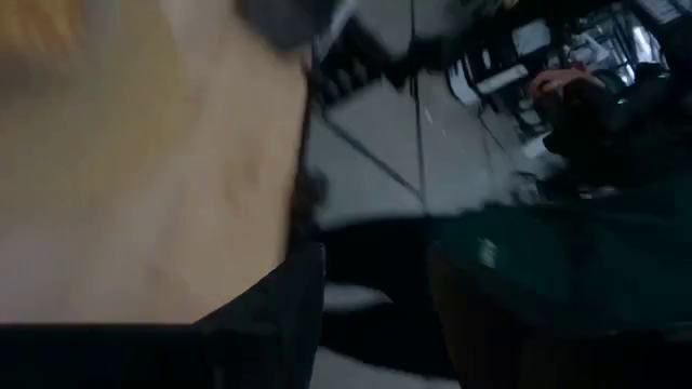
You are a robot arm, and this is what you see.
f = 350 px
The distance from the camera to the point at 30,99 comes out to 12 in.
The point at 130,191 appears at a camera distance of 14 in.
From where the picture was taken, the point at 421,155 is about 116 in away.
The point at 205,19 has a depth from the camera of 19 in.
